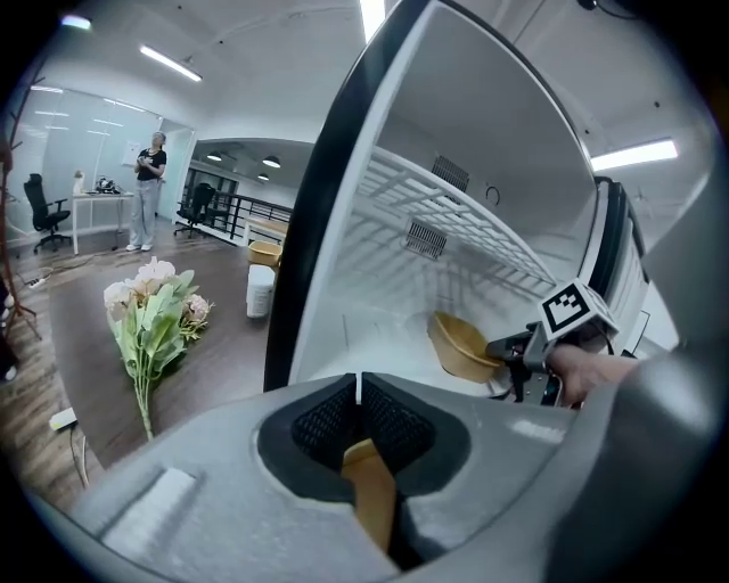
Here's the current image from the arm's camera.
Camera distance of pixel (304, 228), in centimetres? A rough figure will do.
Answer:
9cm
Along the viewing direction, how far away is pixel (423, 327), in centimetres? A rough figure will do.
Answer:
37cm
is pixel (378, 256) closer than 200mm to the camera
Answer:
No
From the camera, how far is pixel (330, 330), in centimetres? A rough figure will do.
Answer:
24cm
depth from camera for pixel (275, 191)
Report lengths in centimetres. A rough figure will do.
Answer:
337cm
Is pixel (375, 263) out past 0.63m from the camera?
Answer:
No
